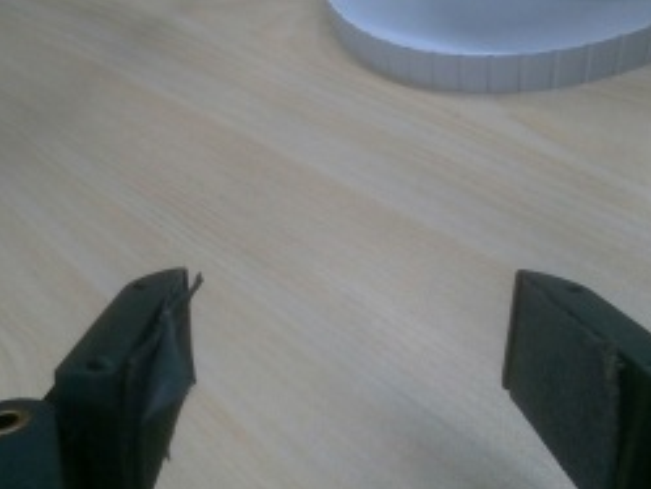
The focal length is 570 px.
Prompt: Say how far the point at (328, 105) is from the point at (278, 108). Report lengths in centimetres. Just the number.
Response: 2.1

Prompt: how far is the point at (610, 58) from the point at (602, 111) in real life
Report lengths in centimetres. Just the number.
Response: 1.9

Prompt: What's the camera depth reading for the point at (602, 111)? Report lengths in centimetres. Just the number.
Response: 19.2

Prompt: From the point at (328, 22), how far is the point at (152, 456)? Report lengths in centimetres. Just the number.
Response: 22.4

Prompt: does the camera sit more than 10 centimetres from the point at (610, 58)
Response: Yes.

